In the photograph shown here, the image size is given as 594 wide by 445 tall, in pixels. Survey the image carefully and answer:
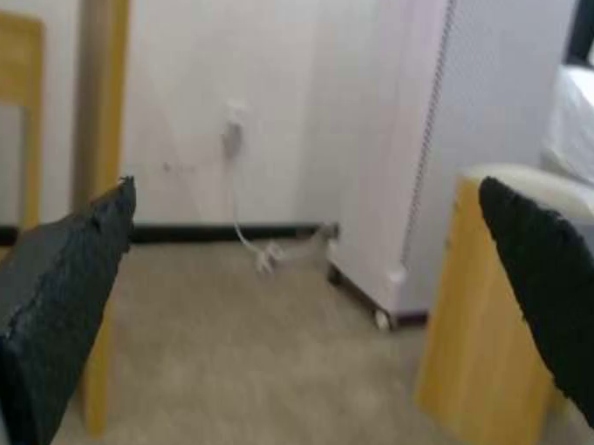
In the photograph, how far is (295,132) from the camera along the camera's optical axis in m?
1.643

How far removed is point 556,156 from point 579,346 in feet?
7.913

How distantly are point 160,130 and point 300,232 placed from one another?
2.219ft

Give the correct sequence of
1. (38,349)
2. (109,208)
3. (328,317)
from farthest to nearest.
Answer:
(328,317), (109,208), (38,349)

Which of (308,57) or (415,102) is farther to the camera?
(308,57)

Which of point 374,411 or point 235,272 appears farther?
point 235,272

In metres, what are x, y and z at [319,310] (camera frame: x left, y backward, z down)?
(-0.065, -1.278, 0.195)

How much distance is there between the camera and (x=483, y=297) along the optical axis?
2.879ft

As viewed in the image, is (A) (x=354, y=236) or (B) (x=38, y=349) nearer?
(B) (x=38, y=349)

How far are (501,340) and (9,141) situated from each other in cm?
130.3

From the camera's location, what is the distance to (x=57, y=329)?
0.081 metres

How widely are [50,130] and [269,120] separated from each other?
2.402 feet

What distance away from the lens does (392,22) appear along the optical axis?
1.219 m

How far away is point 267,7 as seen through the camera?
1456mm

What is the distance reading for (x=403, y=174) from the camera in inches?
46.63

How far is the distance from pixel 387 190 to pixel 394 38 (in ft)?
1.074

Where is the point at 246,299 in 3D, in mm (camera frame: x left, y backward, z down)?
(148, -1225, 165)

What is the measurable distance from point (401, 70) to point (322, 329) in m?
0.585

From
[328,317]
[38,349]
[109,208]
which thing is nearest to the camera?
[38,349]

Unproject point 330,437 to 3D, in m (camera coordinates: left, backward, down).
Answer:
(-0.063, -0.839, 0.312)

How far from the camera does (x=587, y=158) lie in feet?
6.674

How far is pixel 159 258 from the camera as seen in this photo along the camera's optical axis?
1.328 meters

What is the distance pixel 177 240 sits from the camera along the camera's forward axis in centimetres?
146.3
